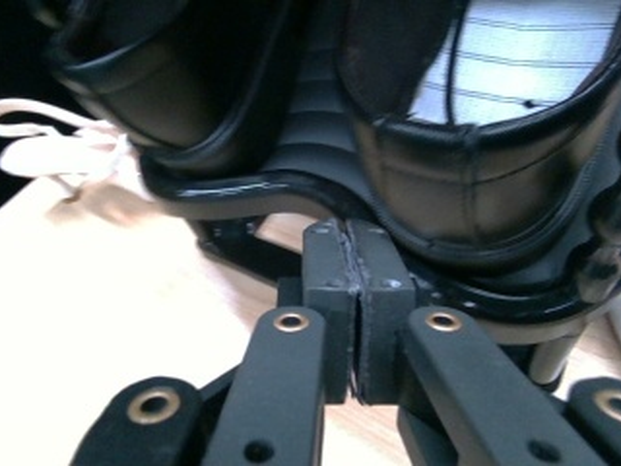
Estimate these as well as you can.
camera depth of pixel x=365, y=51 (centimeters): 14
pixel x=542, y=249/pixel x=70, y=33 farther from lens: pixel x=70, y=33
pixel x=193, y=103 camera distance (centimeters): 19
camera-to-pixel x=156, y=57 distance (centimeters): 17
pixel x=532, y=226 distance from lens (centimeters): 13
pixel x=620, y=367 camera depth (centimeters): 23
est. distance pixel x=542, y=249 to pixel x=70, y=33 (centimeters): 21
